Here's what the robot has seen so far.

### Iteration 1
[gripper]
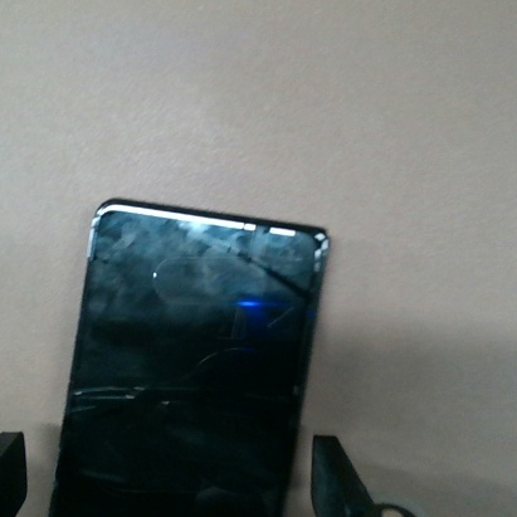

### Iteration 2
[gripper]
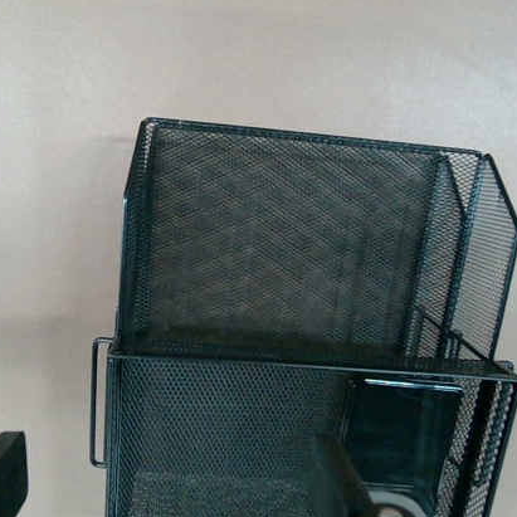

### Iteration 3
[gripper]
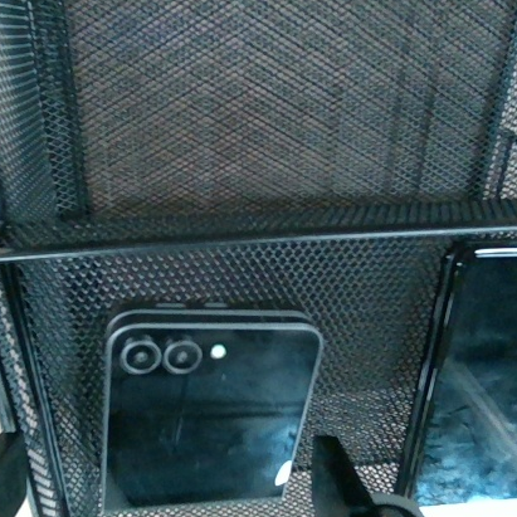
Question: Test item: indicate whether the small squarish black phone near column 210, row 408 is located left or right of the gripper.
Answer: Right.

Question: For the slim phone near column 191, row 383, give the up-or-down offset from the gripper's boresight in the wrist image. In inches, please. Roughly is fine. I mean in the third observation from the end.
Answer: Up by 1 inch.

